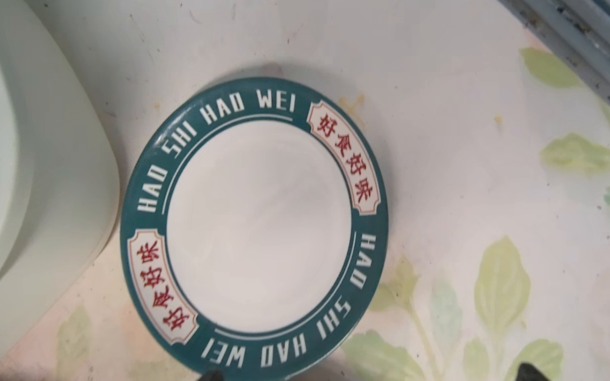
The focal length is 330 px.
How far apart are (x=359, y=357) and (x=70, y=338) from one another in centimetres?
21.5

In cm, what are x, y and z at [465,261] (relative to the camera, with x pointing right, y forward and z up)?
(10.2, 19.7, -4.2)

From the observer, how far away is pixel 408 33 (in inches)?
8.91

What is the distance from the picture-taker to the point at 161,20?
0.944 ft

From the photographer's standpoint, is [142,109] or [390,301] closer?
[390,301]

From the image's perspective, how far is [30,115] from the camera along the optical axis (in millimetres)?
193

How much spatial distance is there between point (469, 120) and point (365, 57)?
0.275 ft

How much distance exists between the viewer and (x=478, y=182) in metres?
0.200

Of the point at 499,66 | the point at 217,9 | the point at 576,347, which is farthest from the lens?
the point at 217,9

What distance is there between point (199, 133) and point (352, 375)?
0.184m

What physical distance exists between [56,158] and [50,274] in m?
0.074

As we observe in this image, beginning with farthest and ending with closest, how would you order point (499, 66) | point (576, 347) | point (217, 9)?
point (217, 9) > point (499, 66) > point (576, 347)

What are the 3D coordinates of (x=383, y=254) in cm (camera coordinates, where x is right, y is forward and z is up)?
(5.0, 20.1, -3.7)

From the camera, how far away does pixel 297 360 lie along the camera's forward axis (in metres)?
0.212

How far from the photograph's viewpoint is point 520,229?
0.189 meters

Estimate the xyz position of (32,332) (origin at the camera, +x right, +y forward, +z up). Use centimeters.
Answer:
(-20.0, 29.0, -10.0)

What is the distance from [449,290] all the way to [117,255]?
0.238 m

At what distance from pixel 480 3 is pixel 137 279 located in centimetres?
29.5

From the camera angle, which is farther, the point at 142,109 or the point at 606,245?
the point at 142,109

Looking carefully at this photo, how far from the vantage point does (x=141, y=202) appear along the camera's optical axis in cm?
25.3

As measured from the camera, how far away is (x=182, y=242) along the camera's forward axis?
0.256 metres

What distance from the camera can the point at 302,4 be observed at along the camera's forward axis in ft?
0.830
